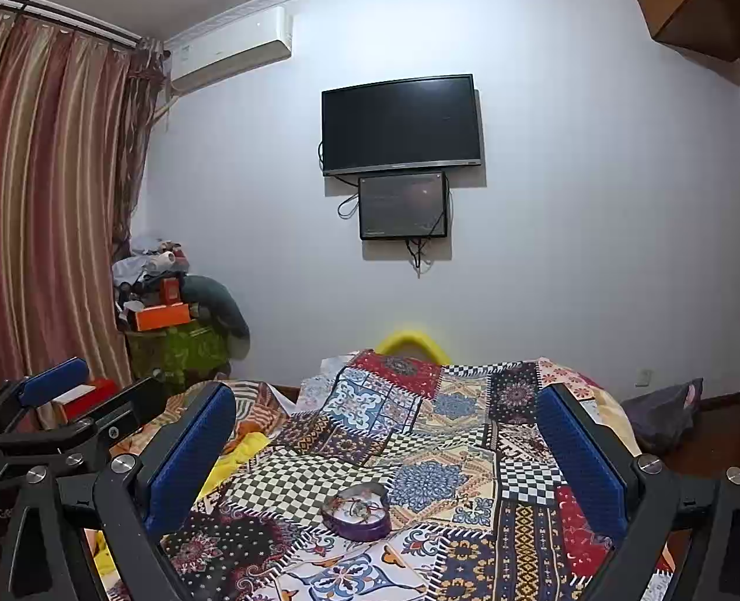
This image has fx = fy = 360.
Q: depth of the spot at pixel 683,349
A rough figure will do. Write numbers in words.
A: one hundred thirty-two centimetres
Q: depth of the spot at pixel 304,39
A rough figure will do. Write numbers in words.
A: one hundred fifty-seven centimetres
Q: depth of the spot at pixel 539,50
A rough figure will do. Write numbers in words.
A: one hundred twenty-eight centimetres
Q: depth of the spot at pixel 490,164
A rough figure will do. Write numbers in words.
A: one hundred forty-seven centimetres
